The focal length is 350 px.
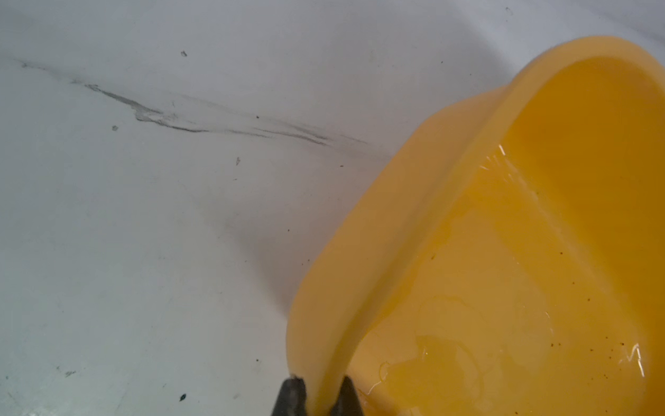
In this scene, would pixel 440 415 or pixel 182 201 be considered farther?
pixel 440 415

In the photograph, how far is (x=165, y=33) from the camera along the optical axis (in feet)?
0.500

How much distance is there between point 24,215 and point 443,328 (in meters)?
0.195

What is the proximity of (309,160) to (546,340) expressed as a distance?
0.163 meters

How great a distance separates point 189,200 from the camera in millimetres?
154

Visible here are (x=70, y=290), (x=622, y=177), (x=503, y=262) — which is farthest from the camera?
(x=503, y=262)

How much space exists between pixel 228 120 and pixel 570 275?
20.6 cm

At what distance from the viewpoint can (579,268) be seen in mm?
222

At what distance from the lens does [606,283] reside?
0.228 metres

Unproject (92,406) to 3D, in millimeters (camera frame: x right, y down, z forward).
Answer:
(-96, 74, 137)

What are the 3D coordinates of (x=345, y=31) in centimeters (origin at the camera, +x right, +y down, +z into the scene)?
(0.6, -9.0, 18.9)

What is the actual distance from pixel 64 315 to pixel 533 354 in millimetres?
233

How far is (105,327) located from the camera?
0.140 metres

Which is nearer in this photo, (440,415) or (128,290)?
(128,290)

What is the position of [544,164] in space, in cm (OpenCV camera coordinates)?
(11.0, -2.2, 19.7)

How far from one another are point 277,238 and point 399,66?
4.50 inches

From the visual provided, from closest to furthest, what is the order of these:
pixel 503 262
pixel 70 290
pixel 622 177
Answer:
1. pixel 70 290
2. pixel 622 177
3. pixel 503 262

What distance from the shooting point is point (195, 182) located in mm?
155

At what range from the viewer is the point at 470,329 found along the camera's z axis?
0.644 feet

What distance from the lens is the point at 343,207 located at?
18.4 centimetres

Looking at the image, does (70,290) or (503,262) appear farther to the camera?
(503,262)

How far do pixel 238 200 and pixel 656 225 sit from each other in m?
0.199

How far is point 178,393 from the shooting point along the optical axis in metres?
0.150
